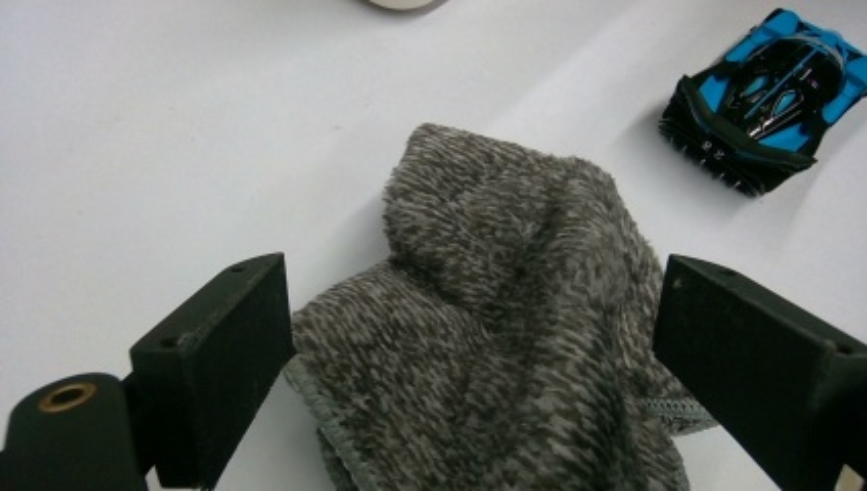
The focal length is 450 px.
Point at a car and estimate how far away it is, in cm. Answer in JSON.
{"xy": [765, 97], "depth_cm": 21.2}
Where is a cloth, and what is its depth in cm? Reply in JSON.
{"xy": [502, 307], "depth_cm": 14.6}
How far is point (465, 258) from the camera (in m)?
0.147
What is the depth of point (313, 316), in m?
0.133
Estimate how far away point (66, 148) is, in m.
0.217
